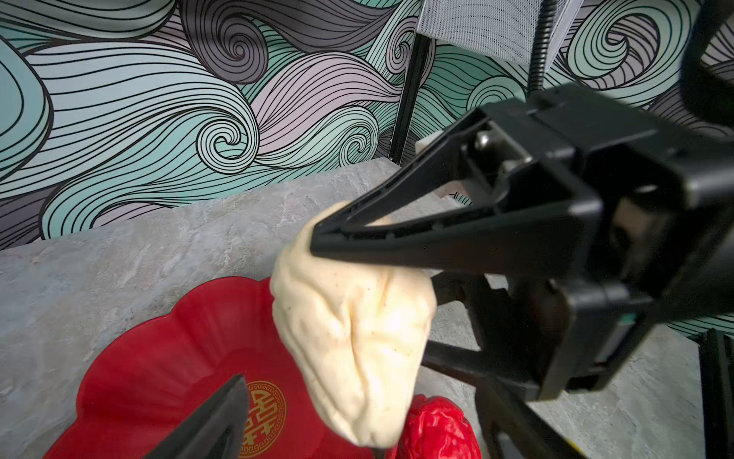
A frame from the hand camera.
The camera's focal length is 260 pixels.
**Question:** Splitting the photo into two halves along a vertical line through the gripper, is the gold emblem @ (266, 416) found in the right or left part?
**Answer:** left

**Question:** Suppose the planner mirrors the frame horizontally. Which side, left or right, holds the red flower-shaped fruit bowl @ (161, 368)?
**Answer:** right

